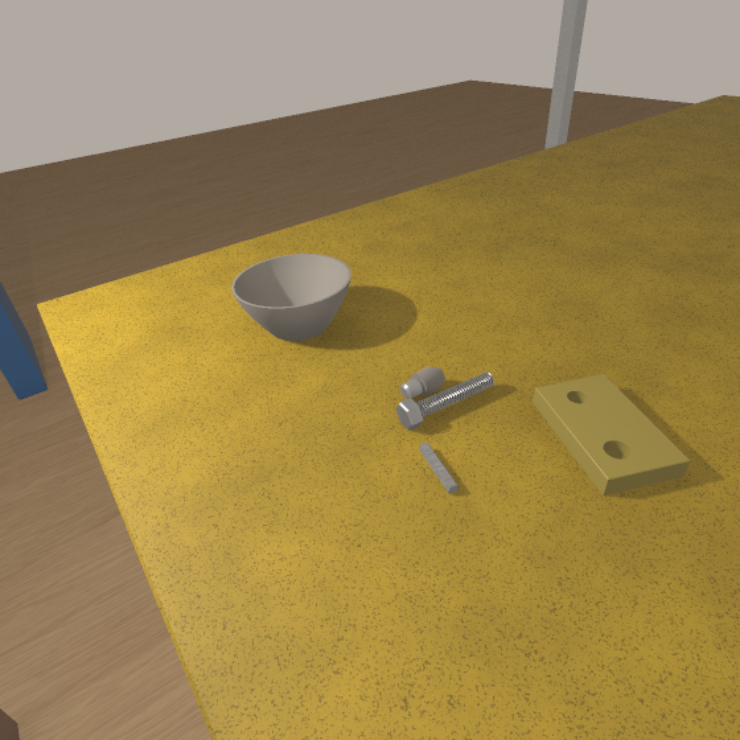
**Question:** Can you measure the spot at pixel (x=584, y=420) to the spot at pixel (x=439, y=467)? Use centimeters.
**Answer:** 10.2

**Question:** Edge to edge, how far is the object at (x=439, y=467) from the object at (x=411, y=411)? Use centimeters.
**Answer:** 1.6

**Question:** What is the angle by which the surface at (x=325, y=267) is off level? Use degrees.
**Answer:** 69

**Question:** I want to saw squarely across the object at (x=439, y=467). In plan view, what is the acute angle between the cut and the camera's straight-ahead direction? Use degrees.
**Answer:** 68

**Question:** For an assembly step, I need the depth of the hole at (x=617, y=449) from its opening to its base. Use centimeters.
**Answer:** 0.8

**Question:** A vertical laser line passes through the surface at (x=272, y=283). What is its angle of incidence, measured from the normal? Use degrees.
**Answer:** 62

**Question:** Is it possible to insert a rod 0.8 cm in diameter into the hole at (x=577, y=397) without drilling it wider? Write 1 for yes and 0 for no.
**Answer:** 1

